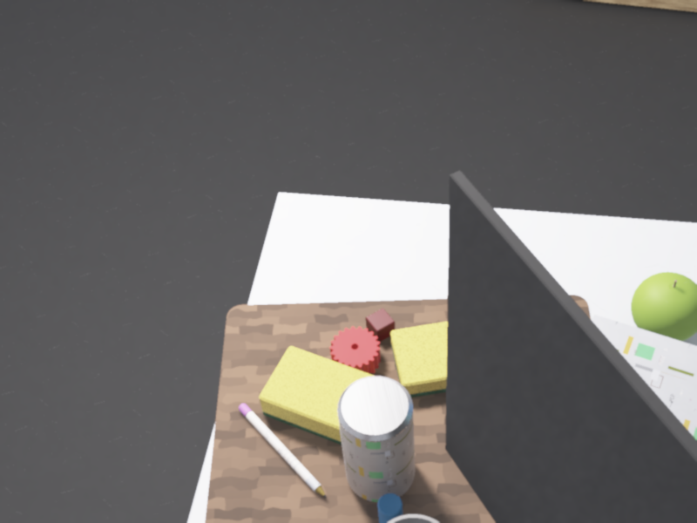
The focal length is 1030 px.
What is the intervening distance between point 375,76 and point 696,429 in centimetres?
168.2

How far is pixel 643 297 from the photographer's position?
103.3cm

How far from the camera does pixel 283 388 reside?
1.02m

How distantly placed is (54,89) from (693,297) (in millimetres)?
1903

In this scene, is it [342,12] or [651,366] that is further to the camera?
[342,12]

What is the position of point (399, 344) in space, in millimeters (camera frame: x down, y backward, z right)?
(85, -1051, 52)

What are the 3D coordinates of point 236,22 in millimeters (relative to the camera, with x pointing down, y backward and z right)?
(-616, -2656, -288)

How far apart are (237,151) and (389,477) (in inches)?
59.72

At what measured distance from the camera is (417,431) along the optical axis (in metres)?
1.01

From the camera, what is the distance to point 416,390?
1031 mm

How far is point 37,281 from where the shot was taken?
7.019ft

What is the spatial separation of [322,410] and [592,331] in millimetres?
477

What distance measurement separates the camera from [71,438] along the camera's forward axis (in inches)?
74.54

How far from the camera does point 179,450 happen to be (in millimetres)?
1864

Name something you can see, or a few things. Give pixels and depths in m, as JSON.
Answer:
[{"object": "can", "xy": [377, 437], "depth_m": 0.877}, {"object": "gear", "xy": [356, 349], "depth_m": 1.053}, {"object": "pen", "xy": [281, 450], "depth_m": 1.002}, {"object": "block", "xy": [380, 324], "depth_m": 1.073}]

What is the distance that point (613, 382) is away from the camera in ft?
1.82

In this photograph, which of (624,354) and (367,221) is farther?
(367,221)

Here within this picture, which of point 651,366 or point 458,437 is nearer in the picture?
point 458,437
